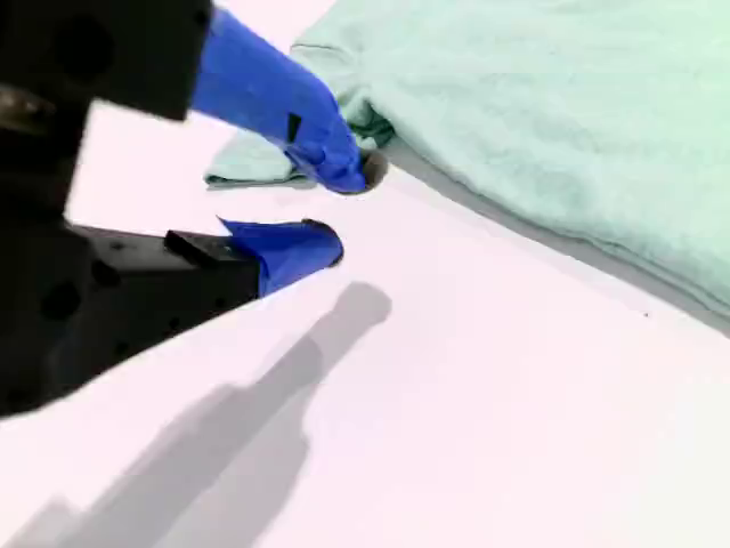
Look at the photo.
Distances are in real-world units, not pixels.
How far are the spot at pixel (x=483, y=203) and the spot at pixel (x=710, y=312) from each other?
9 centimeters.
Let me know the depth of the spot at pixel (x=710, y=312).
14 centimeters.
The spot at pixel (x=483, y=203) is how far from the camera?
18 centimeters.
